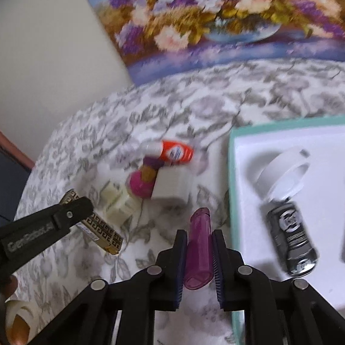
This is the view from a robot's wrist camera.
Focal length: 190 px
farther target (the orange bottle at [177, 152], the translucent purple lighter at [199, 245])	orange bottle
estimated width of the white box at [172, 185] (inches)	1.8
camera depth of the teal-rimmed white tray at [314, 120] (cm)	18.3
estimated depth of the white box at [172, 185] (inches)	8.4
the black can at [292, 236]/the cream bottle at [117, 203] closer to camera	black can
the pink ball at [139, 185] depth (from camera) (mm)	224
